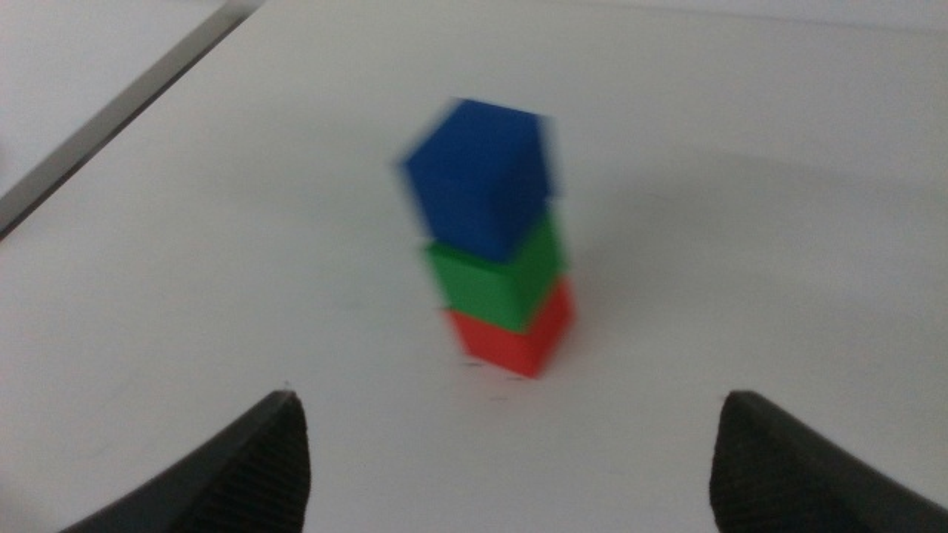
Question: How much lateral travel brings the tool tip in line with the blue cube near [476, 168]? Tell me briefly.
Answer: I'd say 0.7 centimeters left.

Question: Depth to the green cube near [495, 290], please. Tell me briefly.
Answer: The depth is 32.7 centimeters.

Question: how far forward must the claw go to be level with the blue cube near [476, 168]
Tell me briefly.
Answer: Estimated 18.4 centimeters.

